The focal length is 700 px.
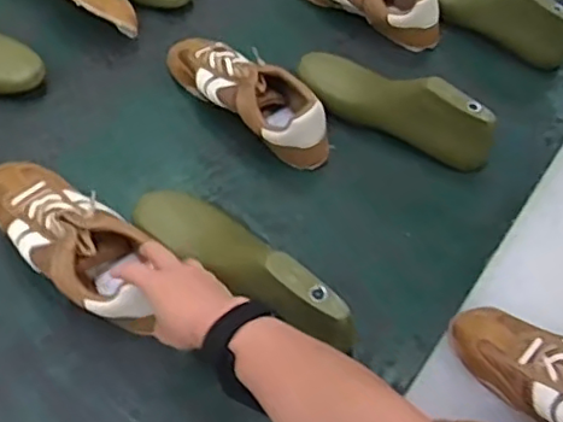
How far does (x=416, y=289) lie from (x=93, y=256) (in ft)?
1.121

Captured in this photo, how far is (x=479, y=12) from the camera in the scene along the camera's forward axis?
38.72 inches

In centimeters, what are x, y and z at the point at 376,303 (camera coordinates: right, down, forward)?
(10.1, 9.6, 74.4)

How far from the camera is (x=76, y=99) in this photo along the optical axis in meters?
0.874

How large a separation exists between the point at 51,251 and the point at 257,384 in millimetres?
282

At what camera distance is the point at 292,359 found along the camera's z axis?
474 millimetres

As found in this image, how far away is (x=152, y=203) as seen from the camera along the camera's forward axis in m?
0.749

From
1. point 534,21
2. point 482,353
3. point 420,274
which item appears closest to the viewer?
point 482,353

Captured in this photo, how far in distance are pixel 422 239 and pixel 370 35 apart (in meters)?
0.314

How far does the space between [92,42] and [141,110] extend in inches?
5.61

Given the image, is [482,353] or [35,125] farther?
[35,125]

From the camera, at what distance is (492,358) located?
0.618m

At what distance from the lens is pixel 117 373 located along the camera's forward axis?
0.674 metres

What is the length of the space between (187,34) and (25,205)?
35.5 cm

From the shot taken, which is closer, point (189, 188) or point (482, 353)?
point (482, 353)

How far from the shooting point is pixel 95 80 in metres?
0.893

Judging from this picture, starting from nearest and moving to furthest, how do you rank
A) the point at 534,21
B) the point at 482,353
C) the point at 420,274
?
the point at 482,353, the point at 420,274, the point at 534,21

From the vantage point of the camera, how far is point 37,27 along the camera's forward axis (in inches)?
36.74

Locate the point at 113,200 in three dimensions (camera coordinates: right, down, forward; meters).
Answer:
(-0.190, -0.013, 0.803)

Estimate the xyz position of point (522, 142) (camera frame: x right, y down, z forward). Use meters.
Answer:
(0.303, -0.086, 0.864)

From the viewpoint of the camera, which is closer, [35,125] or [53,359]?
[53,359]

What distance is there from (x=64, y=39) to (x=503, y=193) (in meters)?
0.600

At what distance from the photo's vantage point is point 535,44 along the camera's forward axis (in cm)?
95.2
